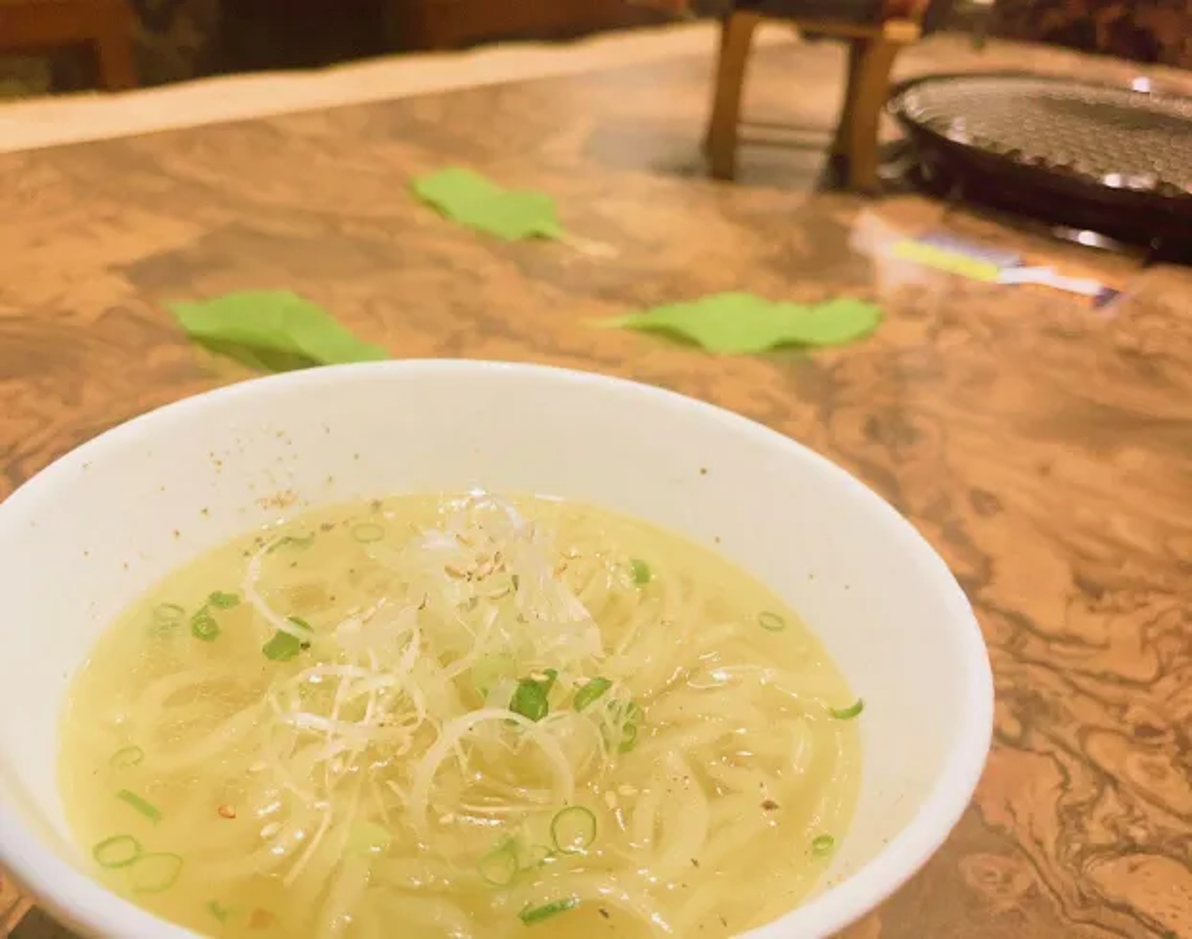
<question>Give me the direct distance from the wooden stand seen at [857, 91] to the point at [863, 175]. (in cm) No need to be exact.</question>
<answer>5 cm.</answer>
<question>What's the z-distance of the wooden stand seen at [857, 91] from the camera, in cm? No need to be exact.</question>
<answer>107 cm.</answer>
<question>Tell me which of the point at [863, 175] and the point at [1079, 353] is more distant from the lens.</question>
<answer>The point at [863, 175].</answer>
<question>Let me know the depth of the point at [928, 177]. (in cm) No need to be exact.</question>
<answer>109 cm.</answer>
